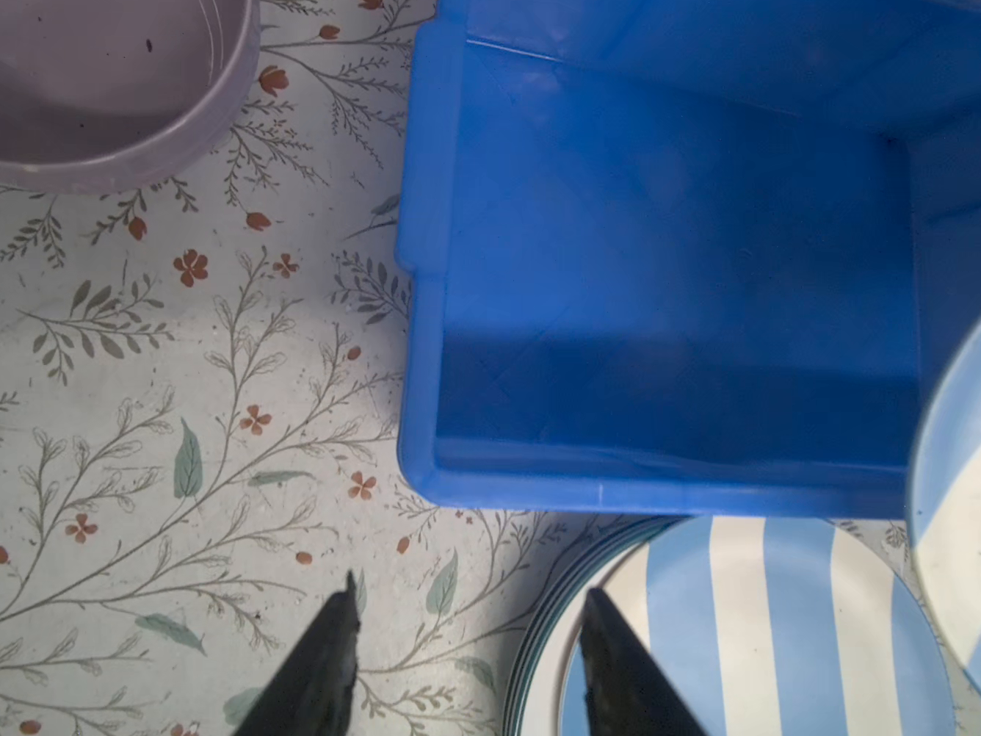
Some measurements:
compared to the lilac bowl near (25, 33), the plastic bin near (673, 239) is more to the right in this shot.
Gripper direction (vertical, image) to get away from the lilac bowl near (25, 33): down.
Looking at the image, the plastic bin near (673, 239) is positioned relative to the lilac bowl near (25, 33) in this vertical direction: down.
